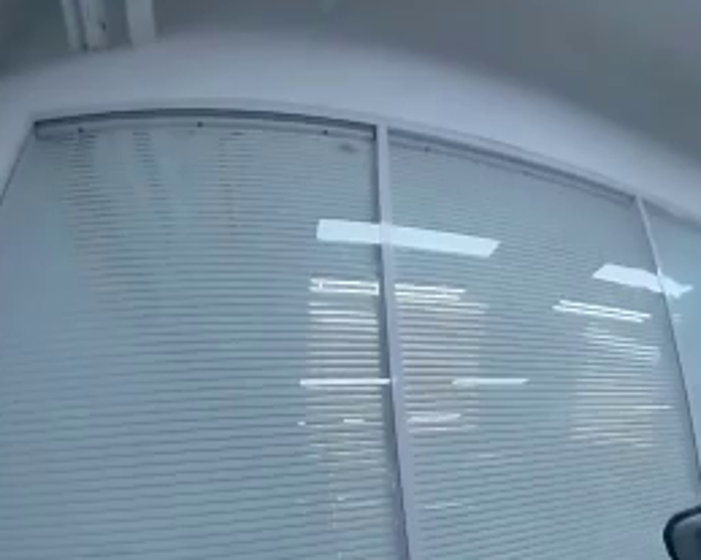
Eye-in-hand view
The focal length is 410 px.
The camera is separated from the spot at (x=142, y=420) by 34.8 inches.
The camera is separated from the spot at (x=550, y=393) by 40.7 inches.
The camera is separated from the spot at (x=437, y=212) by 50.6 inches.
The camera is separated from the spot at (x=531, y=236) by 51.5 inches.
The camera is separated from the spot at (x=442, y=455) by 35.9 inches.
